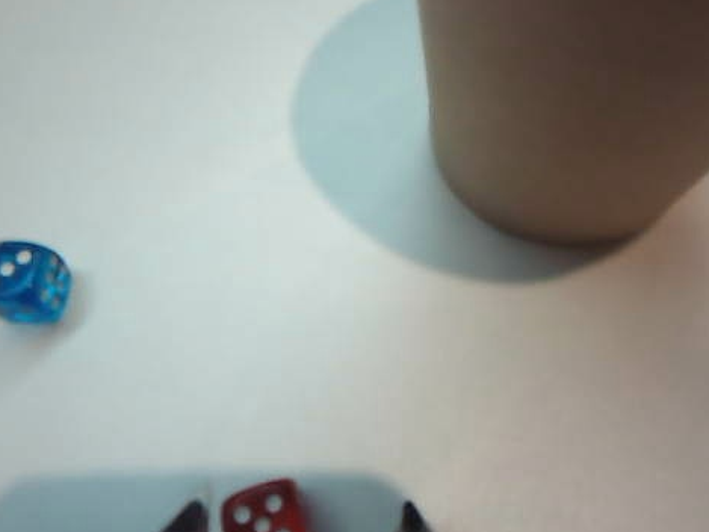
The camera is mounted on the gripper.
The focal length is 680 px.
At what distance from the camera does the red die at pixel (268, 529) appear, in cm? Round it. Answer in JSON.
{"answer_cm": 10}

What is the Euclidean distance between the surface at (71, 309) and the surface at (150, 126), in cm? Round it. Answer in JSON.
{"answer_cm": 4}

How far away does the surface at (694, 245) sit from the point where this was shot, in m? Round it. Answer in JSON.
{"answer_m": 0.13}

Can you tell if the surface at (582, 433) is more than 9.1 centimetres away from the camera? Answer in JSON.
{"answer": true}

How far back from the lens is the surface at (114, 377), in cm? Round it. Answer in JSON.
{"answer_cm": 12}

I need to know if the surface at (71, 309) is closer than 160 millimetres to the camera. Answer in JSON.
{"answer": true}

